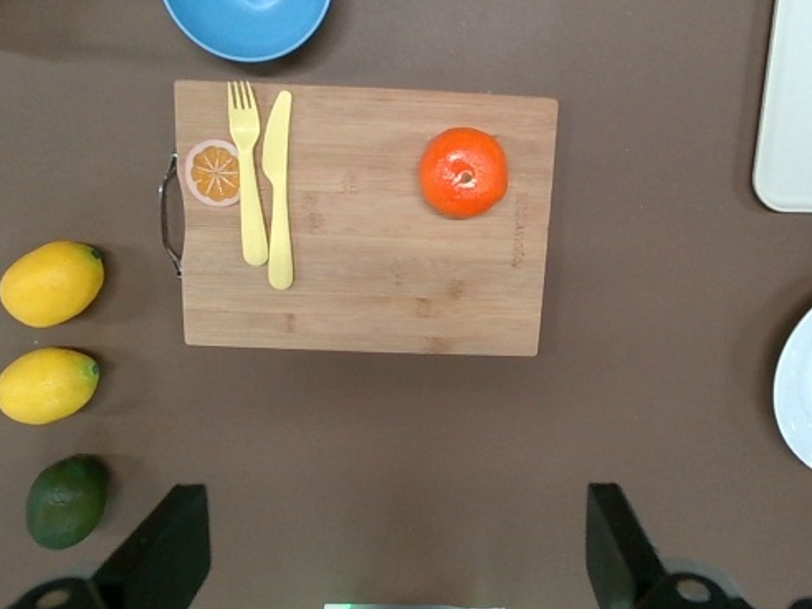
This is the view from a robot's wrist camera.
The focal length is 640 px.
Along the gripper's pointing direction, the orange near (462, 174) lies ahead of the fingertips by 356 millimetres.
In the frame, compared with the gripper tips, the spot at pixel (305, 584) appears lower.
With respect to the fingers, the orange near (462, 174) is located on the right.
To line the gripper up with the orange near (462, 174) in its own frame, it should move 27 millimetres right and 95 millimetres up.
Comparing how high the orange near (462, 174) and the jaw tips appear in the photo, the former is higher.
